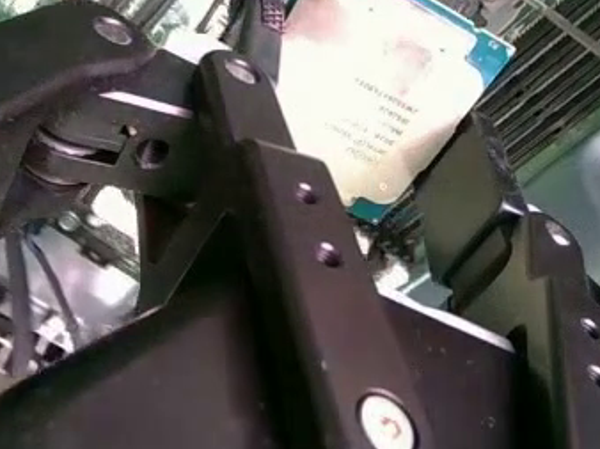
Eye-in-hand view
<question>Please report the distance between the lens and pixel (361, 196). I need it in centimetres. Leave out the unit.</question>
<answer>16.4</answer>
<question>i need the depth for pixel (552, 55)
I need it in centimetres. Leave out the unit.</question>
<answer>22.0</answer>
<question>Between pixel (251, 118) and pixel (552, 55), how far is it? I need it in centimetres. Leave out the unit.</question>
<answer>15.1</answer>
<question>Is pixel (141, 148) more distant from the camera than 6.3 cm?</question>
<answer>yes</answer>
